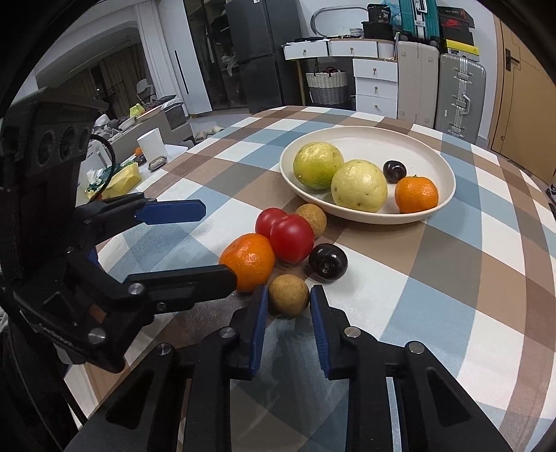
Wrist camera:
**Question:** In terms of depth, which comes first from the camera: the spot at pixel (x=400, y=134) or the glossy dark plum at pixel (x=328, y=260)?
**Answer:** The glossy dark plum at pixel (x=328, y=260).

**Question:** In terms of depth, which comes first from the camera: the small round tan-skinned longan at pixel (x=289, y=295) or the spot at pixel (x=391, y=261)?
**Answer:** The small round tan-skinned longan at pixel (x=289, y=295).

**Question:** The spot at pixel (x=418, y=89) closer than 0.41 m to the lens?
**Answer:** No.

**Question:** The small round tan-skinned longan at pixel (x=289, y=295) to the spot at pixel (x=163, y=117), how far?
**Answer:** Around 1359 mm.

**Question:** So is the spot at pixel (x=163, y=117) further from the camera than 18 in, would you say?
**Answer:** Yes.

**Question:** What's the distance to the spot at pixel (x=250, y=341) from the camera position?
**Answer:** Around 75 mm.

